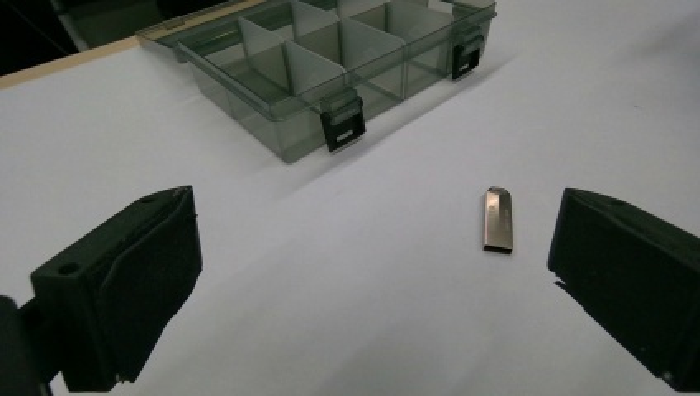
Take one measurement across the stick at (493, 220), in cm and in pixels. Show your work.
Actual span ≈ 1.2 cm
Edges: (484, 220), (510, 220)
Span in pixels = 510 − 484 = 26 px
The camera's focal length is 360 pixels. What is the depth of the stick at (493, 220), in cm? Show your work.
Depth = focal length × actual span ÷ span in pixels = 360 × 1.2 ÷ 26 = 16.6 cm
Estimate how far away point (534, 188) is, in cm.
18.6
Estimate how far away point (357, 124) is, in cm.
21.8
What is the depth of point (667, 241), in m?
0.063
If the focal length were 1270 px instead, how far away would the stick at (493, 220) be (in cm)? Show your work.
Depth = focal length × actual span ÷ span in pixels = 1270 × 1.2 ÷ 26 = 58.6 cm
